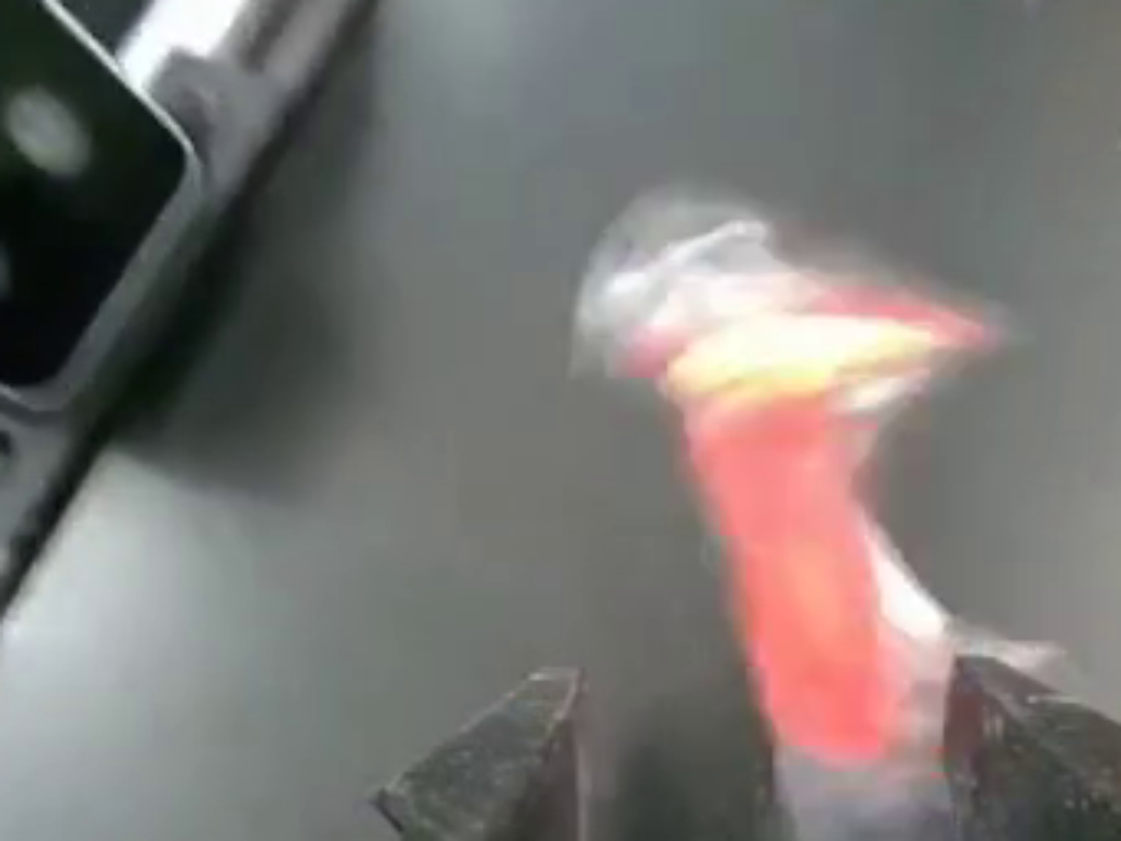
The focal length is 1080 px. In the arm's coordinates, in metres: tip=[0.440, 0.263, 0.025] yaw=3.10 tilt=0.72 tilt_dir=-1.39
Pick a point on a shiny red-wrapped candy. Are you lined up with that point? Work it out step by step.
Shiny red-wrapped candy: at (807, 550)
Where the gripper would land if it went straight down: (780, 749)
Offset right in the image: about 0.004 m
Offset up in the image: about 0.023 m
Image right, in the arm's axes = (cos(yaw), sin(yaw)) = (cos(3.10), sin(3.10)) = (-0.999, 0.042)
Image up, in the arm's axes = (-sin(yaw), cos(yaw)) = (-0.042, -0.999)
Move = offset right * image right + offset up * image up = 0.004 * (-0.999, 0.042) + 0.023 * (-0.042, -0.999) = (-0.005, -0.023) m
Goal = tip + move = (0.440, 0.263) + (-0.005, -0.023) = (0.435, 0.240) m
Distance to move = sqrt((-0.005)^2 + (-0.023)^2) = 0.024 m
Lined up (within 0.02 m)? 0.024 >= 0.02, so no
